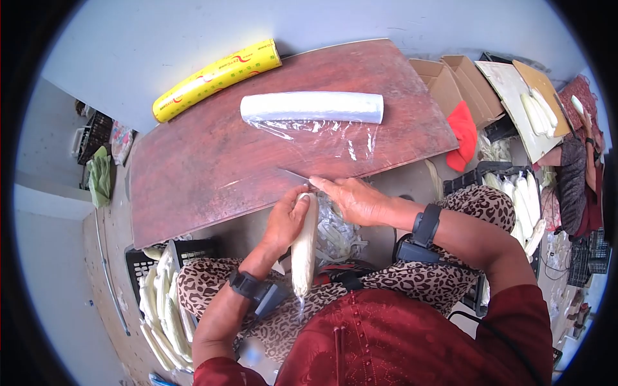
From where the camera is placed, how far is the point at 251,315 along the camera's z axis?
30.8 centimetres

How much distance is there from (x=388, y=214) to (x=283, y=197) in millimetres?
175

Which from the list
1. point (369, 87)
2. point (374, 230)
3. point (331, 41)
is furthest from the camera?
point (374, 230)

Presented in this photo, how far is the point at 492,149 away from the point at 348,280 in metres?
0.857

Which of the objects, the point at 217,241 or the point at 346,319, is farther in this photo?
the point at 217,241

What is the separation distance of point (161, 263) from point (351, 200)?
671mm

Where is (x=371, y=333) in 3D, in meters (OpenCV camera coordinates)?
(0.074, 0.181, 0.213)

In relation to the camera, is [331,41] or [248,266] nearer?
[248,266]

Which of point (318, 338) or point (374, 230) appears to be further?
point (374, 230)

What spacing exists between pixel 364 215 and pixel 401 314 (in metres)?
0.159

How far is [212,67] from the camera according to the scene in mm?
374

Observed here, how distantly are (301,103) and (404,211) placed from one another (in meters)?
0.280

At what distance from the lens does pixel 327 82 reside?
0.426 meters

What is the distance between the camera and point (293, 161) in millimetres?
405

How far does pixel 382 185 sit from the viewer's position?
0.658 m

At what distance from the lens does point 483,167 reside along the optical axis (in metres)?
0.397

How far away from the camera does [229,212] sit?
40.7cm

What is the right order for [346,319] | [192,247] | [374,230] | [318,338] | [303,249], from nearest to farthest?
[318,338] < [346,319] < [303,249] < [192,247] < [374,230]

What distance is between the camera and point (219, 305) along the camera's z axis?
24.5 cm

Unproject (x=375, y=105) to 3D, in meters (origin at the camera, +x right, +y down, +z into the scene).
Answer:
(0.114, -0.181, 0.341)

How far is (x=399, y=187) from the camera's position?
0.648 metres

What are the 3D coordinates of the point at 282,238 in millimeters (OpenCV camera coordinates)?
(-52, 60, 292)

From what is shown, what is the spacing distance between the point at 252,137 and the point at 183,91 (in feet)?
0.857
